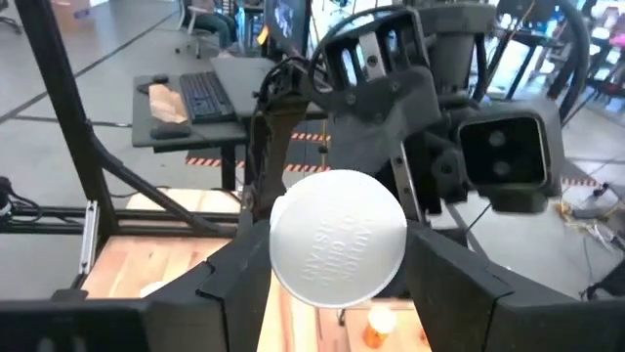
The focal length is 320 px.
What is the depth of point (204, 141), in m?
1.03
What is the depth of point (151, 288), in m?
0.64
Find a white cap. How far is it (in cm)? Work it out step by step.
Position in the image: (337, 238)
Edges: (338, 170), (338, 307)
Span in the image = 307 − 170 = 137 px
Real span ≈ 4.6 cm
Distance from the camera = focal length × real span / span in the image = 320 × 4.6 / 137 = 10.7 cm
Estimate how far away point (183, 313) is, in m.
0.04
